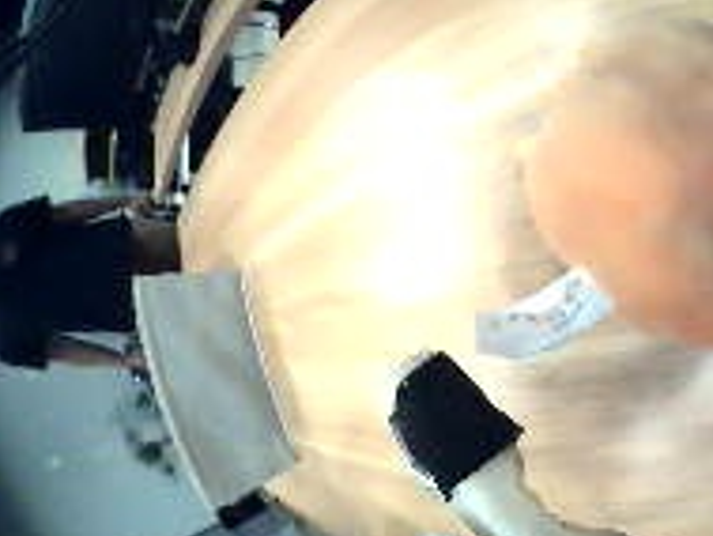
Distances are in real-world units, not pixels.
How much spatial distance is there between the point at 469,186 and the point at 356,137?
0.118 metres

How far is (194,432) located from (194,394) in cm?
5.0

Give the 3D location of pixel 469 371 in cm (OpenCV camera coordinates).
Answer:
(7.8, 7.4, 18.2)

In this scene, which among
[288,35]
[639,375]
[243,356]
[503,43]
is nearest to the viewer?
[639,375]

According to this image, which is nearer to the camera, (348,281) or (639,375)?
(639,375)

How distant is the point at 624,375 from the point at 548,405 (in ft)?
0.170

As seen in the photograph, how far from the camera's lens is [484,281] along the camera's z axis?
168 mm

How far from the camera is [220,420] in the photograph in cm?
34.7

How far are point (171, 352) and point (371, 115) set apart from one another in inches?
14.32

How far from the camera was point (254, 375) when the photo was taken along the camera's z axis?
0.400 metres

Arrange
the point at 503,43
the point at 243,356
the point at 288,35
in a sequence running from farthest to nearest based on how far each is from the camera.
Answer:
the point at 243,356, the point at 288,35, the point at 503,43

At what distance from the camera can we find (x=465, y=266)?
0.177 meters

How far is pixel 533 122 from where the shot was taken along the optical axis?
0.443 ft

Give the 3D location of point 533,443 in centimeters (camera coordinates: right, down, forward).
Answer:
(11.6, 12.1, 14.8)

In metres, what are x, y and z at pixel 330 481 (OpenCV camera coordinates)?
(-0.051, 0.307, 0.353)

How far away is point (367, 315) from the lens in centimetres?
24.9

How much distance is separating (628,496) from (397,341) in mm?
214

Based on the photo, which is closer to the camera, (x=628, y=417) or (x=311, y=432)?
(x=628, y=417)

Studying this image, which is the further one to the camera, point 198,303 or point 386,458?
point 198,303

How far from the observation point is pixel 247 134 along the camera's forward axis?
1.314 feet

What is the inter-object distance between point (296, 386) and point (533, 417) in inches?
11.81

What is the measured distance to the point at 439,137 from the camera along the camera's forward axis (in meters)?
0.182

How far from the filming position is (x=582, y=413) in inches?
4.89
